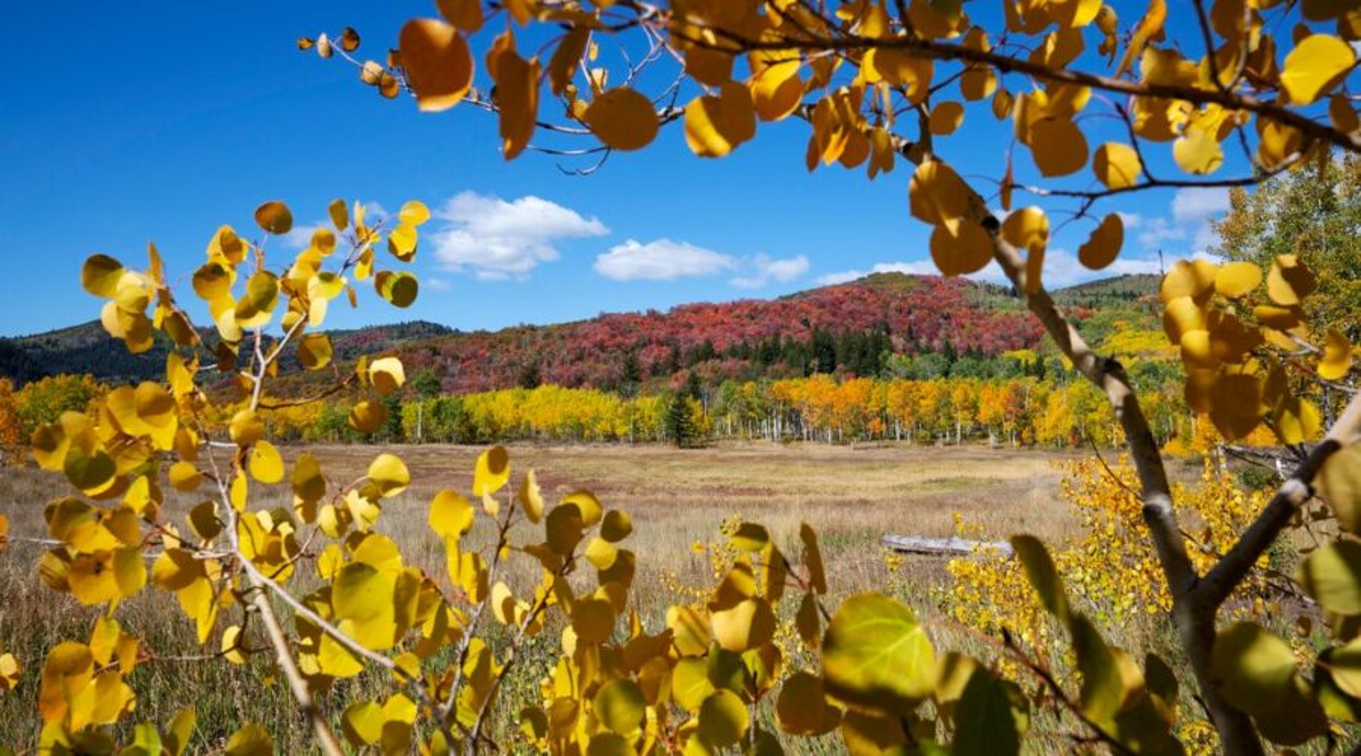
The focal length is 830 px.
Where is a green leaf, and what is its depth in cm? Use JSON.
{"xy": [877, 653], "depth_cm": 39.0}
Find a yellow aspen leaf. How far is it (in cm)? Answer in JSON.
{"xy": [514, 92], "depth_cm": 36.2}
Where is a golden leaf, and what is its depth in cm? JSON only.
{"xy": [436, 62], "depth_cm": 36.1}
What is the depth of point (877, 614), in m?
0.399
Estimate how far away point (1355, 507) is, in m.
0.380
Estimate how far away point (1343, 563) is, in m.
0.392
